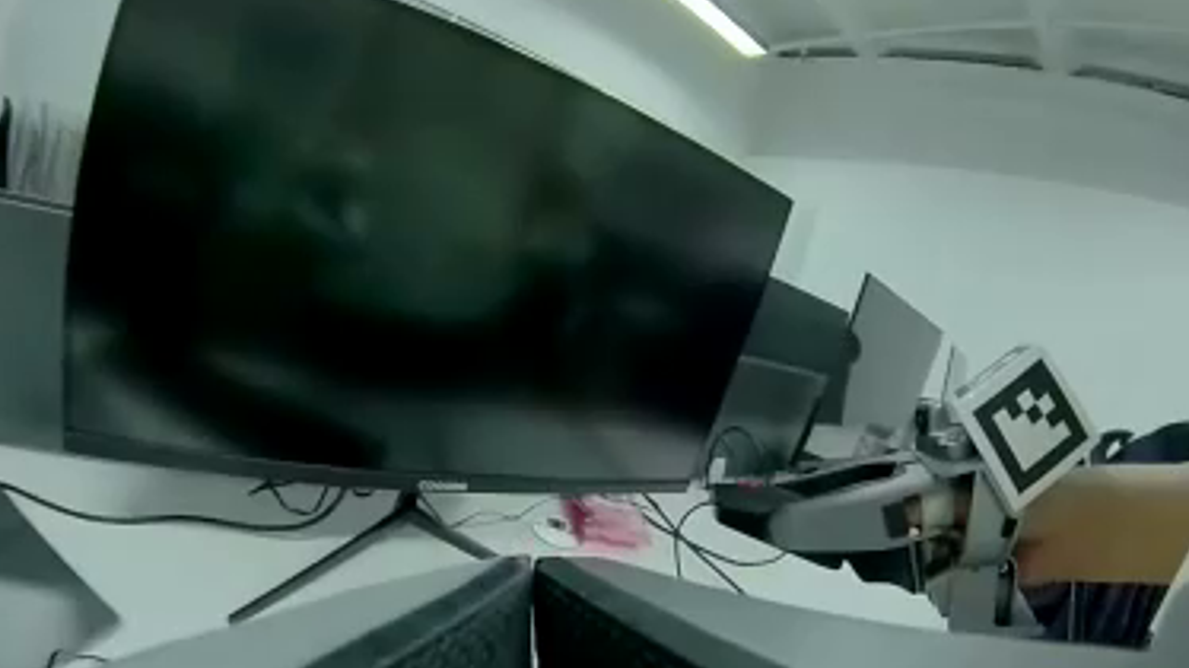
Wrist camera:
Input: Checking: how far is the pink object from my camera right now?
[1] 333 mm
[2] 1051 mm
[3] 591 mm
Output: [3]
